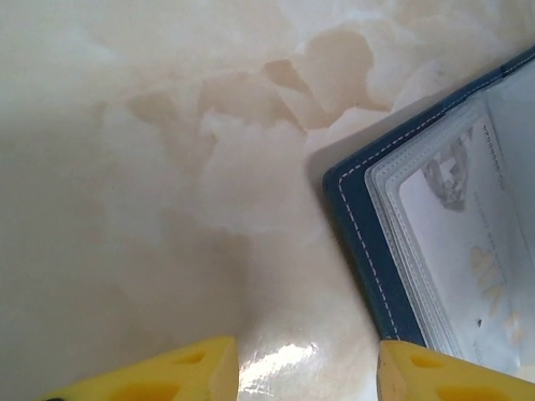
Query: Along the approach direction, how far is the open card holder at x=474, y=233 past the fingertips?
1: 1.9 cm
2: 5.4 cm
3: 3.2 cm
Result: 2: 5.4 cm
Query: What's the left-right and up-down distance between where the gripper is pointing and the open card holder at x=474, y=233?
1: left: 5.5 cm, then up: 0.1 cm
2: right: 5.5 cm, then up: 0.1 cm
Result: 2: right: 5.5 cm, then up: 0.1 cm
